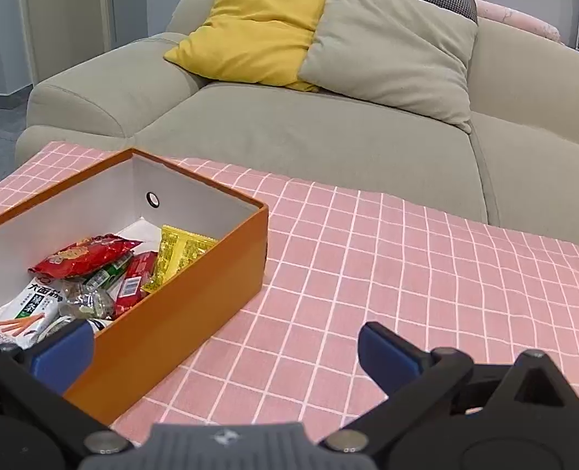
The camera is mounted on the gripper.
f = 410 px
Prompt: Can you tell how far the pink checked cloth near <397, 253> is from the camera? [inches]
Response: About 21.8 in.

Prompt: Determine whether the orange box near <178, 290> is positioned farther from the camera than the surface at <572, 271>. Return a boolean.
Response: false

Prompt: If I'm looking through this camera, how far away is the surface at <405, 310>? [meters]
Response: 0.472 m, roughly.

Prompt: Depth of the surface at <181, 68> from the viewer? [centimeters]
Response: Roughly 102.0 cm.

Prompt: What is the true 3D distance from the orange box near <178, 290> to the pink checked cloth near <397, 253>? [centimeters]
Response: About 33.0 cm.

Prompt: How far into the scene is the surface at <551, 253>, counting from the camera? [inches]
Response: The surface at <551, 253> sits about 23.5 in away.

